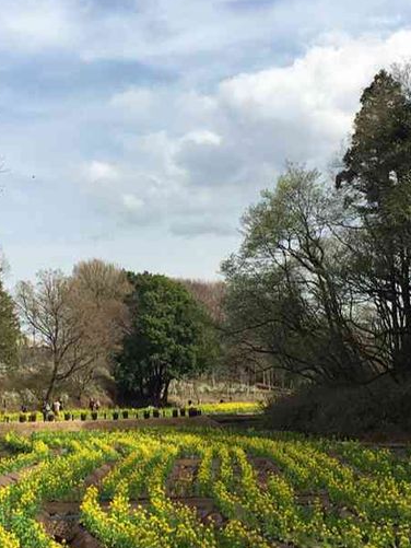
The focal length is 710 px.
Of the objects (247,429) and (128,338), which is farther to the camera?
(128,338)

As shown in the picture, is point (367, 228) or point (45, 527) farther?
point (367, 228)

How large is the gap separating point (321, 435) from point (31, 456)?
11.8 meters

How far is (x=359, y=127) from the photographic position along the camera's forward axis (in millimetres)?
28983

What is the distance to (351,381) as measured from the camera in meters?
28.9

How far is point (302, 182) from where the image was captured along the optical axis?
96.4 feet

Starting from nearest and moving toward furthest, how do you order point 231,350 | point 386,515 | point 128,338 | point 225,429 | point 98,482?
point 386,515, point 98,482, point 225,429, point 231,350, point 128,338

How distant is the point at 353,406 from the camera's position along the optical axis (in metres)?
25.1

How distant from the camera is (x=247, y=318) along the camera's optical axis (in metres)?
30.1

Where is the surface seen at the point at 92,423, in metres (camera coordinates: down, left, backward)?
(6.21, 4.70, -30.05)

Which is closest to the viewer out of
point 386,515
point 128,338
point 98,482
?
point 386,515

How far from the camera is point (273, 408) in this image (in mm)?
29413

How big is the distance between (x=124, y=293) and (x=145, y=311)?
10210 millimetres

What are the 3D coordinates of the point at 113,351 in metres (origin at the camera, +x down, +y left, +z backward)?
(5.72, 6.82, -53.21)

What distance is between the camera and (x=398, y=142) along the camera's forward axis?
26754mm

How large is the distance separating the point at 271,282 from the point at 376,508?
21.0m

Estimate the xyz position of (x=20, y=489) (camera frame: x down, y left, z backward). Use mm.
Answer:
(3372, 2905, -11390)

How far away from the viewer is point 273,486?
35.3ft

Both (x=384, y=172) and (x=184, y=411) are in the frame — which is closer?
(x=384, y=172)

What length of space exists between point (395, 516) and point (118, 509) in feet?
11.3

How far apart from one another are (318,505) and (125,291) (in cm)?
5441

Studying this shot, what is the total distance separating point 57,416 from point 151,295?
61.7ft

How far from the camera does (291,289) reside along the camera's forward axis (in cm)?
2966
